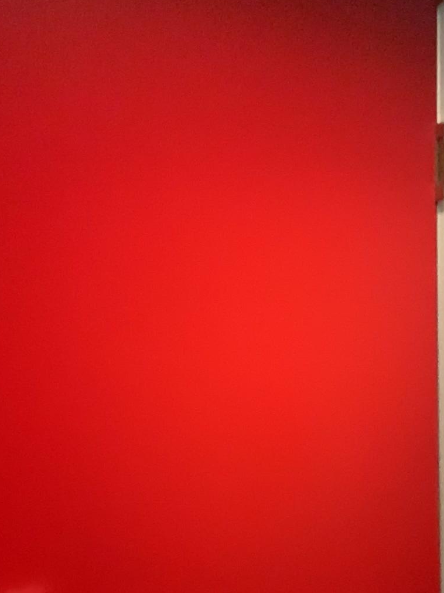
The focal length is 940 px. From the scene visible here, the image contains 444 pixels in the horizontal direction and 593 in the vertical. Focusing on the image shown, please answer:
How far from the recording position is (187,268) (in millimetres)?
1177

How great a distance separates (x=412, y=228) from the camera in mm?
1482

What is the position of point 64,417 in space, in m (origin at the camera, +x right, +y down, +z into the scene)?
(-0.18, 0.14, 1.06)

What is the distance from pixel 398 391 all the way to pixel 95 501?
58cm

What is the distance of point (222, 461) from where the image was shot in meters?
1.23

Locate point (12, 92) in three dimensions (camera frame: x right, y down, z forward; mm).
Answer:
(-215, -209, 1004)

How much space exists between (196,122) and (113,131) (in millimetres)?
128

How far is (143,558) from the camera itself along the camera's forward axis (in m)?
1.14

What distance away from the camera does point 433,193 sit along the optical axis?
152cm

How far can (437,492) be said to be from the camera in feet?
5.19

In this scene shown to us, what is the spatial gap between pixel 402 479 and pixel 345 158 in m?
0.52

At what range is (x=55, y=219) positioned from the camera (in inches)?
41.1

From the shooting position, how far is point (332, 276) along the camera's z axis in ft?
4.46

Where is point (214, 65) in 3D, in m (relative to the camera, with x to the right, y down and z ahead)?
(-0.01, -0.28, 1.19)

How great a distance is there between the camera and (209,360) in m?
1.21
